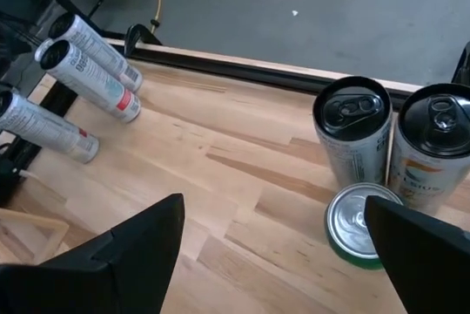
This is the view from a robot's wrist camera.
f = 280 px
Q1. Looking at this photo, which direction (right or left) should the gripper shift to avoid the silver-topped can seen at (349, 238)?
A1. left

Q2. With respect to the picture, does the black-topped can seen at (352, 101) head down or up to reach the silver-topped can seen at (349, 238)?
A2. down

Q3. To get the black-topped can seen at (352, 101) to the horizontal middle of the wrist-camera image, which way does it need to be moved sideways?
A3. left

